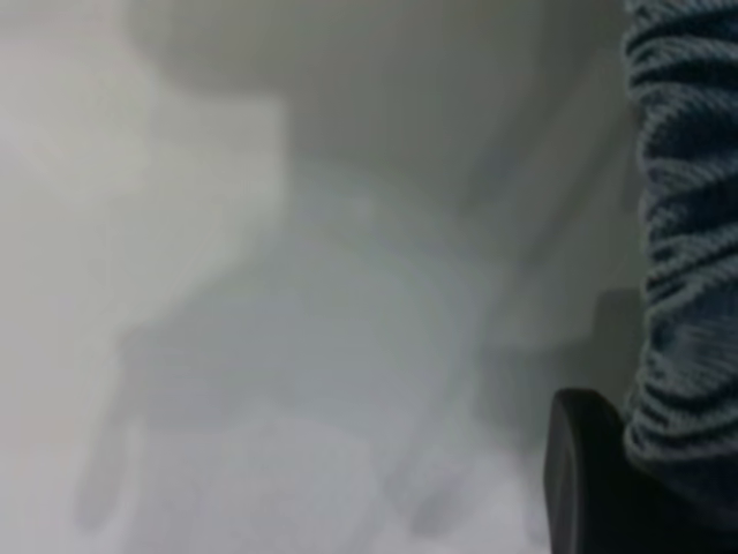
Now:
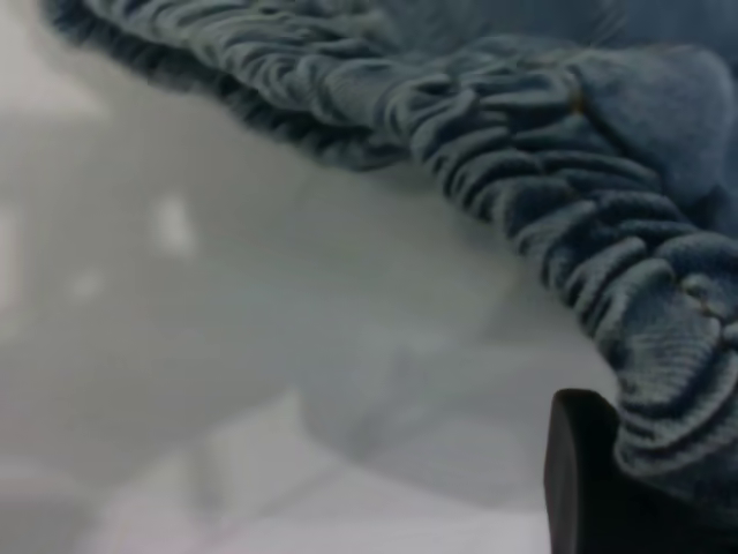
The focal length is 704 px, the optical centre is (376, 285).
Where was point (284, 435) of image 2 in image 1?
out of view
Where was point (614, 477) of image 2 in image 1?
on the gripper
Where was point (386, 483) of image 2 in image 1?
out of view
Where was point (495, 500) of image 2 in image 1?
out of view
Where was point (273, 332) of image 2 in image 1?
out of view
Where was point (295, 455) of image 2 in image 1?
out of view
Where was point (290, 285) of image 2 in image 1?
out of view
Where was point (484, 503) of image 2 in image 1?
out of view
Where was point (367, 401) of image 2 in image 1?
out of view
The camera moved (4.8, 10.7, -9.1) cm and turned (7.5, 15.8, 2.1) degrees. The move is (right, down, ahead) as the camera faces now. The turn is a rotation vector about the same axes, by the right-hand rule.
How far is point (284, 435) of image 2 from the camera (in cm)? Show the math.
In image 1: out of view, so can't triangulate
Estimated depth ≈ 29.5 cm
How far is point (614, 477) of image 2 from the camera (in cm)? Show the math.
In image 1: it moves with the camera, so can't triangulate
Estimated depth ≈ 9.6 cm
